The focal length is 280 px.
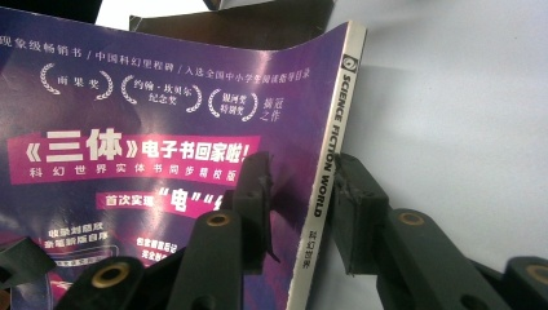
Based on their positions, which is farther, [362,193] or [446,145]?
[446,145]

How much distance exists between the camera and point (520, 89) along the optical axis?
8.0 cm

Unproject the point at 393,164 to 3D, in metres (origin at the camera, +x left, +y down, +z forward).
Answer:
(-0.042, 0.003, 0.098)

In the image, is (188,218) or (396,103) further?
(188,218)

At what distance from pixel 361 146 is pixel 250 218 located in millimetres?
55

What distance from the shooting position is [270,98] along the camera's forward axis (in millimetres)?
116

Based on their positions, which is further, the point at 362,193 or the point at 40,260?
the point at 40,260

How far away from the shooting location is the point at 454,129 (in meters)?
0.09

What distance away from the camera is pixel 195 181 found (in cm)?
13.0

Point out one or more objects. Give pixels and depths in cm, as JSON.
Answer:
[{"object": "cover", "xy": [160, 147], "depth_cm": 13.0}]

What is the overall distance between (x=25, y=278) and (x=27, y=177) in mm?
55

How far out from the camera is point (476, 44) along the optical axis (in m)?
0.09

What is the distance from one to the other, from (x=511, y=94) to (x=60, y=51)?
0.18 meters

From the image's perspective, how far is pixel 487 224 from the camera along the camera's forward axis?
78 mm

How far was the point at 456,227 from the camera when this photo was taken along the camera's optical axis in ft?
0.27

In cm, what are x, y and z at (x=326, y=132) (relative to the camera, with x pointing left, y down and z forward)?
(-1.5, -0.7, 8.2)

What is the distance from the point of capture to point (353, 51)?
80 millimetres
